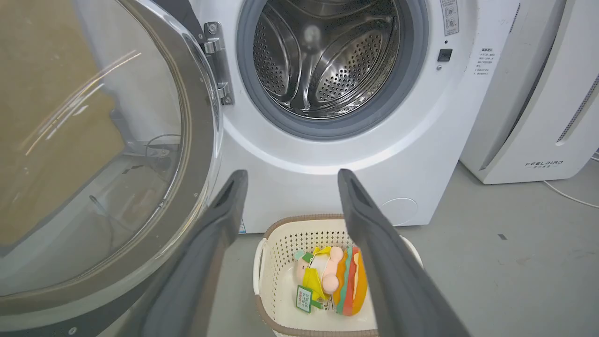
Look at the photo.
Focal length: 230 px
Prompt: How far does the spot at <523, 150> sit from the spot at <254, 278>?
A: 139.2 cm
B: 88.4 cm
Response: B

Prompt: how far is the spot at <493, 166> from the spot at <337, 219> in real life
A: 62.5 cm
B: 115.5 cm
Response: A

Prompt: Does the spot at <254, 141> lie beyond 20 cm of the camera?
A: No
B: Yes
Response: B

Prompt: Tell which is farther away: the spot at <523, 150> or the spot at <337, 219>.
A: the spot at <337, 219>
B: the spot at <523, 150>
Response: B

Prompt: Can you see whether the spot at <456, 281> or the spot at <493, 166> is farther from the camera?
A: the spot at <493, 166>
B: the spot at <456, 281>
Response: A

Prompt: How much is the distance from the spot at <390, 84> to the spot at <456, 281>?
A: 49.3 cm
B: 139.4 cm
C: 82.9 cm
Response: A

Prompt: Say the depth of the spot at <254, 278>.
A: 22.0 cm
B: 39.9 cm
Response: B

